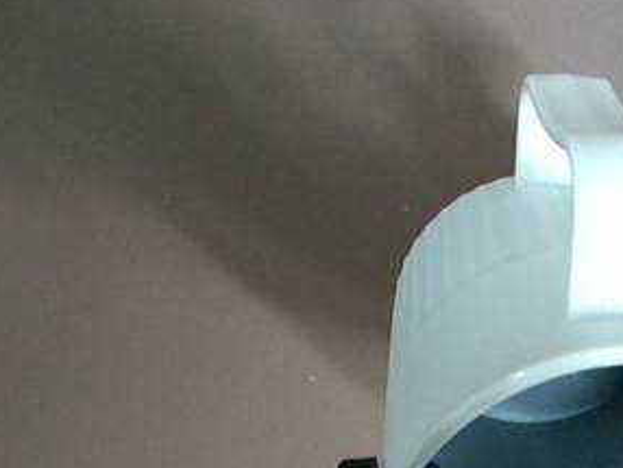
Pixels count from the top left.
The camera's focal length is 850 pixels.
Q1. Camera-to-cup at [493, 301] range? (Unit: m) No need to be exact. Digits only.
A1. 0.14

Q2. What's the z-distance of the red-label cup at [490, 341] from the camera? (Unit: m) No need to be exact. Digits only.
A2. No red-label cup visible

